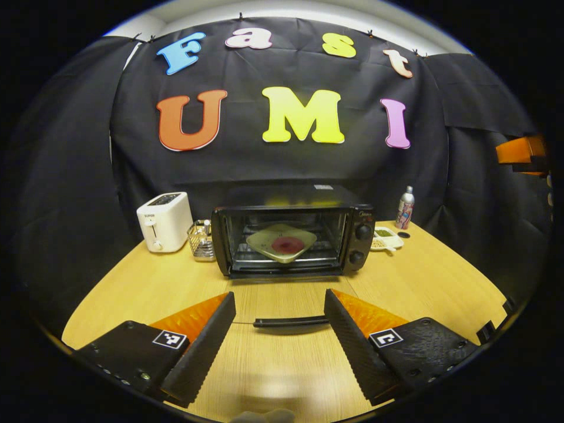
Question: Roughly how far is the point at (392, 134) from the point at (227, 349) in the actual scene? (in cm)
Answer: 99.8 cm

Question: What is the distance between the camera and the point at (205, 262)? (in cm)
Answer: The point at (205, 262) sits about 45.0 cm away.

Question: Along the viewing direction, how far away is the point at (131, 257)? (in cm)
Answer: It's about 42.3 cm away.

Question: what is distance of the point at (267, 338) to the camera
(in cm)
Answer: It's roughly 24.2 cm from the lens.

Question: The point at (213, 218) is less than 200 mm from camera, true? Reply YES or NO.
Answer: NO.

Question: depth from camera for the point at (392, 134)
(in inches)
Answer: Its depth is about 26.9 in.

